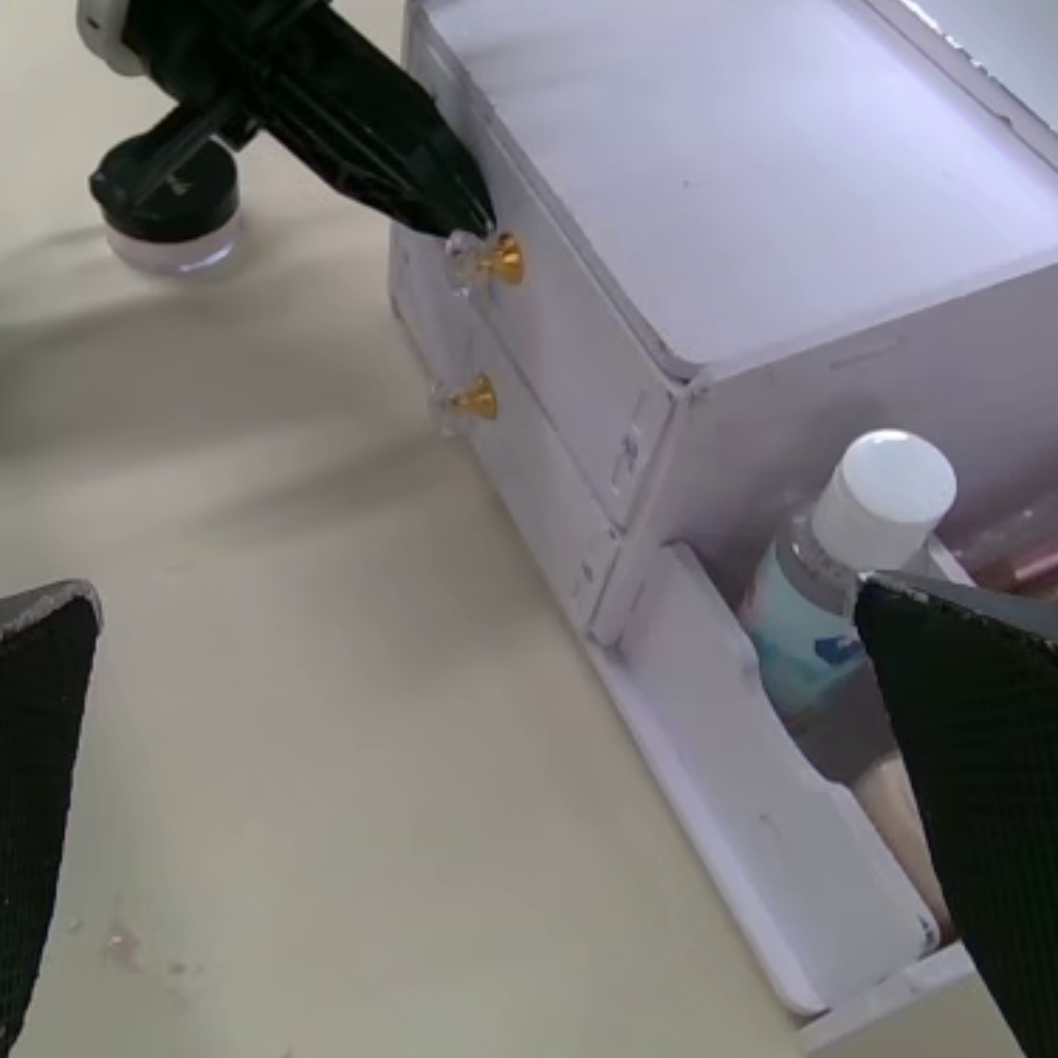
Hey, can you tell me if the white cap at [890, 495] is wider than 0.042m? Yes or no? no
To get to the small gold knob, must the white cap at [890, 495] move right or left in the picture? left
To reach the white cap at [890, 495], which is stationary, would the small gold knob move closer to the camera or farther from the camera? closer
